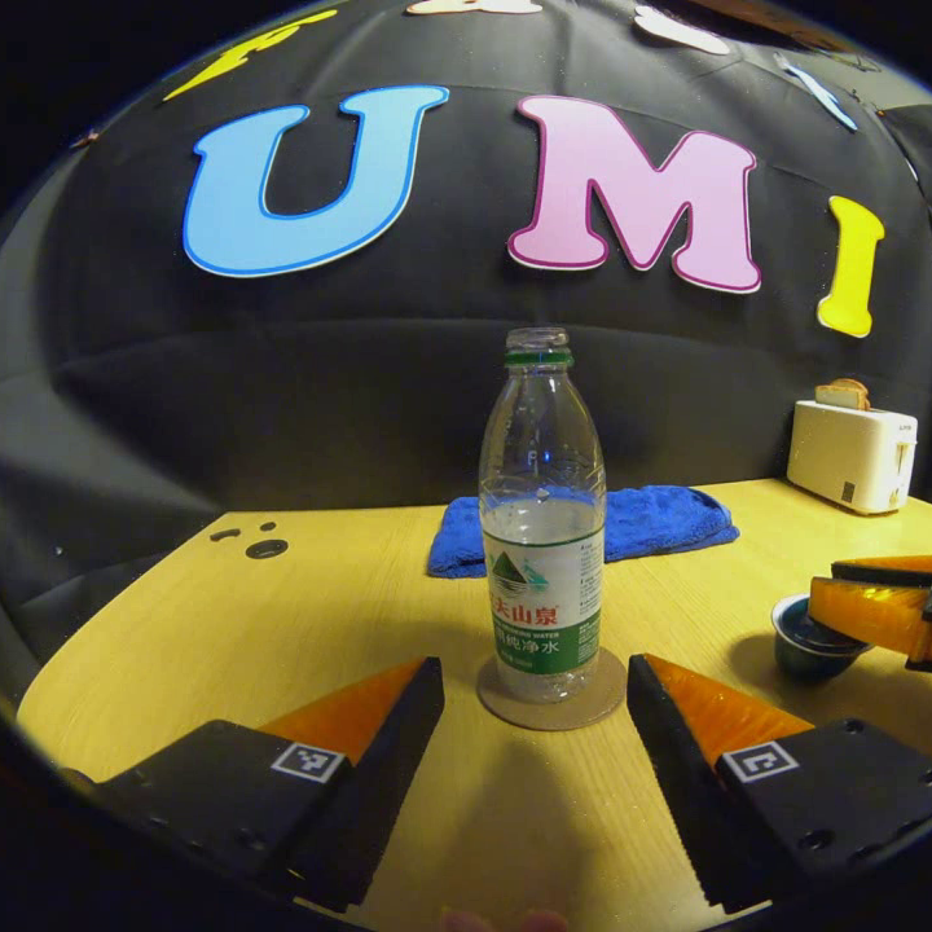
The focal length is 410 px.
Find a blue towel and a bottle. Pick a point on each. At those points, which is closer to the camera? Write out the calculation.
Blue towel: pixel (664, 519), depth ≈ 44.9 cm
Bottle: pixel (539, 461), depth ≈ 16.9 cm
Compare the depths: 16.9 < 44.9
Answer: bottle
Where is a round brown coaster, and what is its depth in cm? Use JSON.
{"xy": [555, 716], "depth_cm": 20.5}
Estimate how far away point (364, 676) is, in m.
0.239
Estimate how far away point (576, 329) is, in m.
0.443
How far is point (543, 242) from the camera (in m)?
0.384
